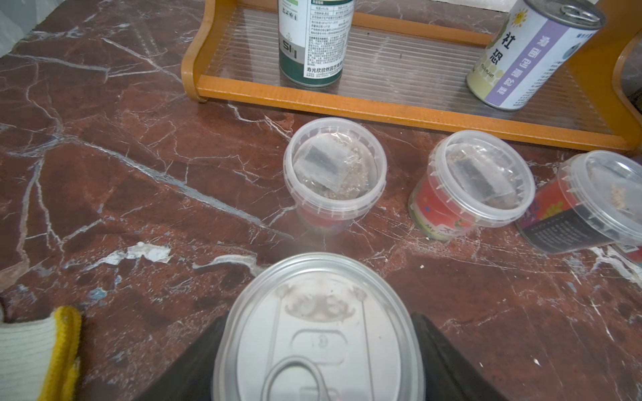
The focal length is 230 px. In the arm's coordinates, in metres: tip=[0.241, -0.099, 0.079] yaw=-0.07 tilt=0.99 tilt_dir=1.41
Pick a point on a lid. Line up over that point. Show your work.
Lid: at (578, 14)
Going straight down, the gripper lands at: (306, 330)
Gap right in the picture: about 0.234 m
Gap up in the picture: about 0.234 m
Picture right, in the arm's axes = (cos(yaw), sin(yaw)) = (cos(-0.07), sin(-0.07)) = (0.998, -0.070)
Picture up, in the arm's axes = (-sin(yaw), cos(yaw)) = (0.070, 0.998)
Move = gap right * picture right + gap up * picture up = 0.234 * (0.998, -0.070) + 0.234 * (0.070, 0.998) = (0.250, 0.217) m
Target = tip + move = (0.241, -0.099) + (0.250, 0.217) = (0.491, 0.118) m
Distance to move = sqrt(0.250^2 + 0.217^2) = 0.331 m
Lined up before moving (within 0.02 m)? 0.331 >= 0.02, so no
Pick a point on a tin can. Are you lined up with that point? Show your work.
Tin can: at (547, 28)
Going straight down, the gripper lands at: (306, 330)
Gap right in the picture: about 0.203 m
Gap up in the picture: about 0.221 m
Picture right, in the arm's axes = (cos(yaw), sin(yaw)) = (cos(-0.07), sin(-0.07)) = (0.998, -0.070)
Picture up, in the arm's axes = (-sin(yaw), cos(yaw)) = (0.070, 0.998)
Move = gap right * picture right + gap up * picture up = 0.203 * (0.998, -0.070) + 0.221 * (0.070, 0.998) = (0.218, 0.206) m
Target = tip + move = (0.241, -0.099) + (0.218, 0.206) = (0.459, 0.107) m
Distance to move = sqrt(0.218^2 + 0.206^2) = 0.300 m
Lined up (within 0.02 m)? 0.300 >= 0.02, so no
